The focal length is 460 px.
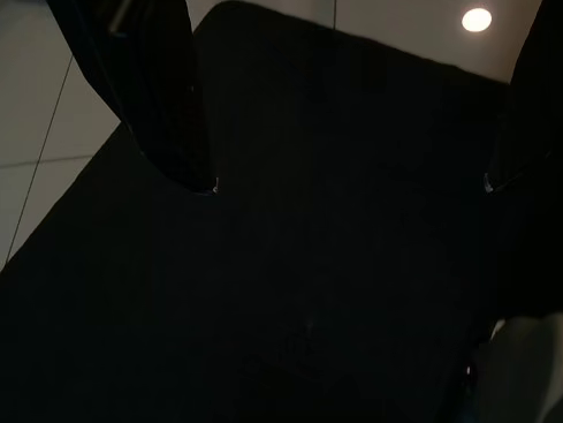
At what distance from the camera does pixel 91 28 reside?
0.069 m

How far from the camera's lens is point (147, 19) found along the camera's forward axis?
0.238ft

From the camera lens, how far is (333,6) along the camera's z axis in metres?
0.842

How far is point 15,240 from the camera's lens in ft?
2.544

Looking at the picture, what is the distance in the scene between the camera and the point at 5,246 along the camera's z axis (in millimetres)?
776

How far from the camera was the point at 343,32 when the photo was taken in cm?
80.2

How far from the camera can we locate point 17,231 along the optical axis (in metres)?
0.787

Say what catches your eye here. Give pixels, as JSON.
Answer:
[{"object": "black floor mat", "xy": [291, 302]}]

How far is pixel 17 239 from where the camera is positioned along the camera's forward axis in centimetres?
77.4
